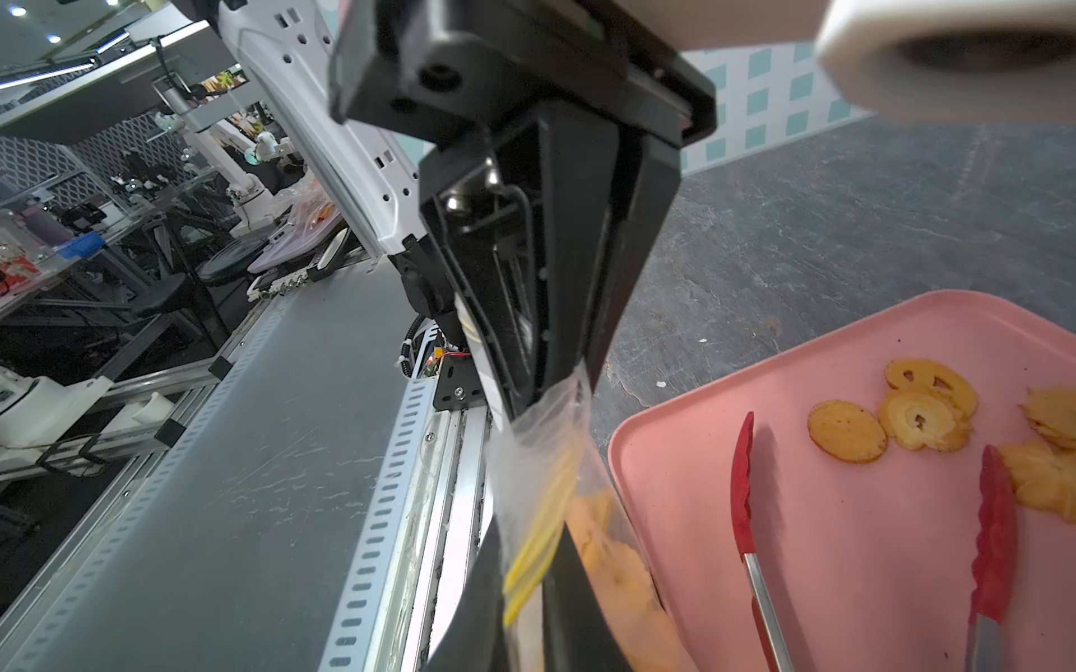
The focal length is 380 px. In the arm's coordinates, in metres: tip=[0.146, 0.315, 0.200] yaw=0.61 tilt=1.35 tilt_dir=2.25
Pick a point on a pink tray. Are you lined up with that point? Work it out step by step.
Pink tray: at (843, 551)
Where the gripper would land if lowered vertically: (531, 540)
Error right in the picture ~ 0.130 m
Error up in the picture ~ 0.048 m (measured parallel to the ground, though from here the point appears below the landing spot)
Picture right, in the arm's axes = (cos(yaw), sin(yaw)) = (cos(0.61), sin(0.61)) = (0.820, 0.573)
Picture up, in the arm's axes = (-sin(yaw), cos(yaw)) = (-0.573, 0.820)
Move = error right * picture right + error up * picture up = 0.130 * (0.820, 0.573) + 0.048 * (-0.573, 0.820) = (0.079, 0.114) m
Target = tip + move = (0.146, 0.315) + (0.079, 0.114) = (0.225, 0.429) m
Distance to move = sqrt(0.079**2 + 0.114**2) = 0.139 m
Lined up (within 0.02 m)? 0.139 >= 0.02, so no
